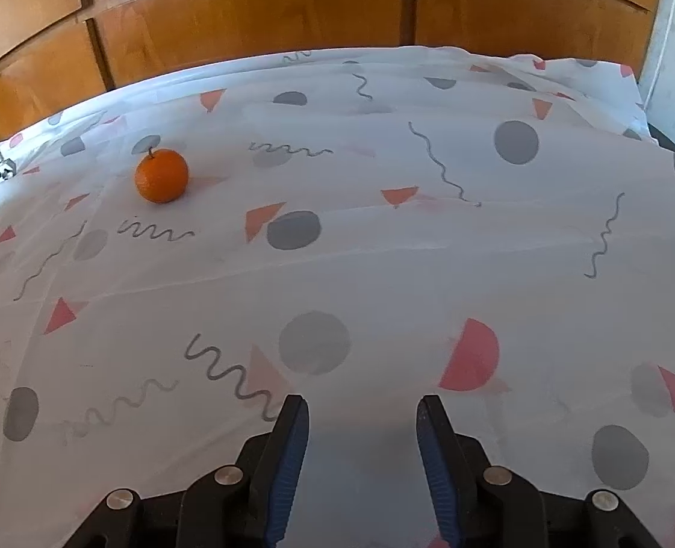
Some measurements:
The actual distance between the patterned cloth located at x=430, y=260 and the lone tangerine located at x=161, y=176 is close to 18.0 centimeters.
The segment joining the surface at x=526, y=412 and the surface at x=565, y=381 has a length of 2.6 centimeters.
In this photo, of the lone tangerine located at x=161, y=176 and the patterned cloth located at x=430, y=260, the one closer to the camera is the patterned cloth.
The depth at the surface at x=526, y=412 is 12.7 centimeters.
